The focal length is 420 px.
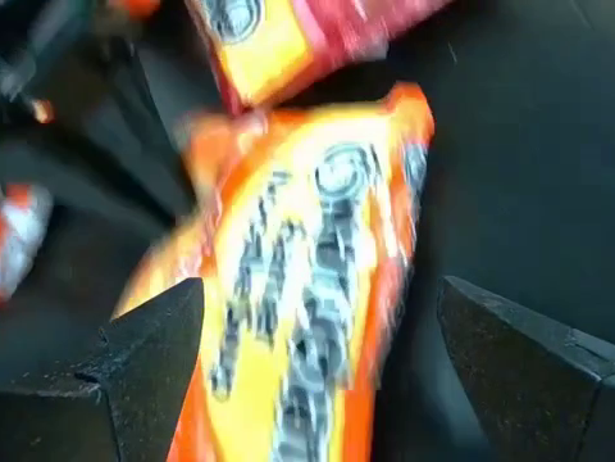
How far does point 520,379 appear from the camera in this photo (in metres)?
0.077

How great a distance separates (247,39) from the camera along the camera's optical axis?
0.146 meters

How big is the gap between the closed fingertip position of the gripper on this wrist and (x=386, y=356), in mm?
31

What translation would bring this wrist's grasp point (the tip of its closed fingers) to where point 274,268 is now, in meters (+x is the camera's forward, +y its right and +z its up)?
(0.002, -0.015, 0.008)

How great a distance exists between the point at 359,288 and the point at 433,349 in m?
0.036

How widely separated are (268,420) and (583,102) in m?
0.125

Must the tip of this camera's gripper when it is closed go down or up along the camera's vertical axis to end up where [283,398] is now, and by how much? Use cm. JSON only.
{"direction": "down", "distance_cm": 2.3}

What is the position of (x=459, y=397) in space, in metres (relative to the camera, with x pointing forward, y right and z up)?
(0.116, 0.042, -0.046)

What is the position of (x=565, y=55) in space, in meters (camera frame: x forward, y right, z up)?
(0.130, 0.079, 0.054)

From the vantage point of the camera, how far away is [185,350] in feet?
0.295

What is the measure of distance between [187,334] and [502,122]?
112 mm

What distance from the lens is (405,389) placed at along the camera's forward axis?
12.3cm

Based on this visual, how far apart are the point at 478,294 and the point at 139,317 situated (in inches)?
2.84

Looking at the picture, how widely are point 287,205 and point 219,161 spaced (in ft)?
0.129

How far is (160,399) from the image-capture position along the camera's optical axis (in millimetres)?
78

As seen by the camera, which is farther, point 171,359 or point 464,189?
point 464,189

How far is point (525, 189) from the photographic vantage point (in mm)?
124

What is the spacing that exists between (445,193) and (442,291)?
0.133 ft

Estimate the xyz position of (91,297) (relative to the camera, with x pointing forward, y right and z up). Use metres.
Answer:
(0.198, -0.105, -0.032)

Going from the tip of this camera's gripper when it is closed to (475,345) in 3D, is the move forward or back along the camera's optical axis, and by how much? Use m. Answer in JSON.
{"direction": "back", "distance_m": 0.020}

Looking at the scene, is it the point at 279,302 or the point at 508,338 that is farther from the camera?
the point at 279,302

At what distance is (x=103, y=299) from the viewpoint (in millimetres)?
194

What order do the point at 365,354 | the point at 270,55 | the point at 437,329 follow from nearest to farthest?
the point at 365,354 < the point at 437,329 < the point at 270,55

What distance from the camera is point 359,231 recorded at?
0.107 metres

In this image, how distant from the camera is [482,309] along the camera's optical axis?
3.42 inches

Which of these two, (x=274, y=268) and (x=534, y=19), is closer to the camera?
(x=274, y=268)

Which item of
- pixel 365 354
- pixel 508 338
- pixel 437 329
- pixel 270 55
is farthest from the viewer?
pixel 270 55
